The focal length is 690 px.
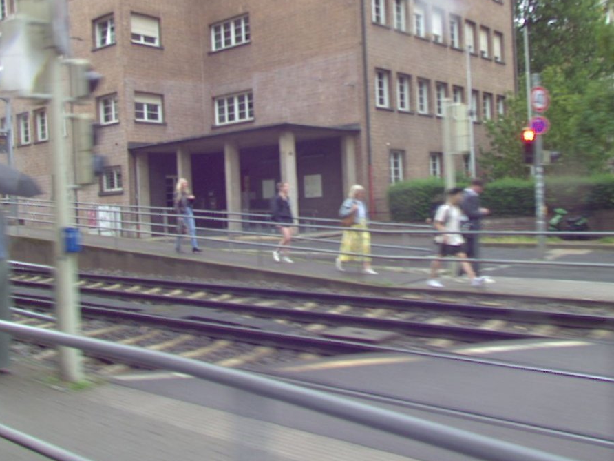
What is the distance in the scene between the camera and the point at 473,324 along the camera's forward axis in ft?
30.1

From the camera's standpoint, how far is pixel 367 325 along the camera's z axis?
8.83 metres

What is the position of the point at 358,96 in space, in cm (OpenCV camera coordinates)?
(201, -517, 2724)

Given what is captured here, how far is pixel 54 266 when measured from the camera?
214 inches

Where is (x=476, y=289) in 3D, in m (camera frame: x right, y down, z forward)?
(2.66, 0.90, 11.00)

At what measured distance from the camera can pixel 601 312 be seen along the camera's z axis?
937 centimetres

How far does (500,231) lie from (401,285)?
2057 millimetres

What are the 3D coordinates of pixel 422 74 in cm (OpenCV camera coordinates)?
(519, -684, 3124)

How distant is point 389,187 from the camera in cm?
2879

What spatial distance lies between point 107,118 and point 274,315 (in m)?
23.8

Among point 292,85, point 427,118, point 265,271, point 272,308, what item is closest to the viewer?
point 272,308

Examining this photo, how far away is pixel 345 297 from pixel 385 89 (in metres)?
19.8

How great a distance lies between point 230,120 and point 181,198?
18948mm

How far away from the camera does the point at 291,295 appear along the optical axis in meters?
11.5

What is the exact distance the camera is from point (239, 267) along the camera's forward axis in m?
13.8

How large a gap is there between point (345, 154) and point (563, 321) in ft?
61.6

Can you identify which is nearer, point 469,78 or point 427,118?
point 427,118

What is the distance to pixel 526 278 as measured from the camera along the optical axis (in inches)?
495

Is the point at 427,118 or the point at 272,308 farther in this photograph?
the point at 427,118

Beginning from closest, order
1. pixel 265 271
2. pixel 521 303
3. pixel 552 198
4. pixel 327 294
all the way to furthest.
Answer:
pixel 521 303, pixel 327 294, pixel 265 271, pixel 552 198

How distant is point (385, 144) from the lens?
28.7m

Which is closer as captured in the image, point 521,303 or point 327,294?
point 521,303

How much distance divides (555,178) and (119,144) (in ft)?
60.2
